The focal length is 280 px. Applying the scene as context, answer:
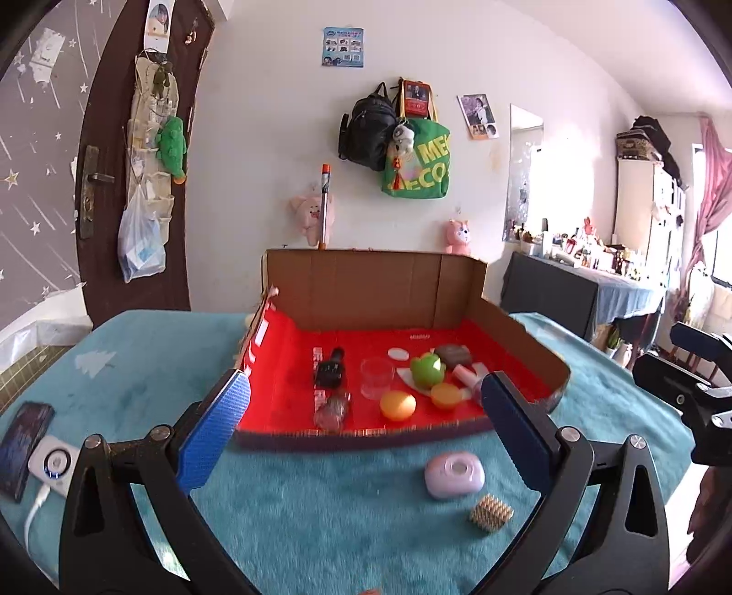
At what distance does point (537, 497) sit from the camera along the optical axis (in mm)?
166

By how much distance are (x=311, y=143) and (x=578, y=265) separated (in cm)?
166.8

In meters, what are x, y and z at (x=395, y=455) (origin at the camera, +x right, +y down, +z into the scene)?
(0.030, 0.152, 0.231)

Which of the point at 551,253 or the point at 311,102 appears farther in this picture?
the point at 551,253

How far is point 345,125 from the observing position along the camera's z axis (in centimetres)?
111.5

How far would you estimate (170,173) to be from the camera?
86.8 cm

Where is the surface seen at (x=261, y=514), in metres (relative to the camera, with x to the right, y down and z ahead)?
(-0.077, 0.169, 0.156)

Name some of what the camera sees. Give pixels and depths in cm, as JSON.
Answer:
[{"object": "brown compact", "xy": [452, 354], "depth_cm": 38.1}, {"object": "dark polish bottle", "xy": [330, 371], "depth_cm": 32.3}, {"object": "orange ball", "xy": [398, 404], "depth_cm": 27.1}, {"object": "box", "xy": [366, 285], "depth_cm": 45.2}, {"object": "orange disc", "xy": [446, 394], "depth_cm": 29.4}, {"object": "lilac case", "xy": [454, 473], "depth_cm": 18.6}]

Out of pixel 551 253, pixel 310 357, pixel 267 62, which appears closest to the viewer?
pixel 310 357

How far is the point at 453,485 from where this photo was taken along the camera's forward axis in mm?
176

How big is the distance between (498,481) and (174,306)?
1385 mm

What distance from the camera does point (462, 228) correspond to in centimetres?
136.1

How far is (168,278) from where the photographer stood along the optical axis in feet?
3.443

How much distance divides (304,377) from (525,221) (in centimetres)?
168.5

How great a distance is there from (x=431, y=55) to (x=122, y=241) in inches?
65.91

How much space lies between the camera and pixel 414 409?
0.961 feet

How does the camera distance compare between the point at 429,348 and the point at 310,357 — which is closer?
the point at 310,357

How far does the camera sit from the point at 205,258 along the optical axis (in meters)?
1.269
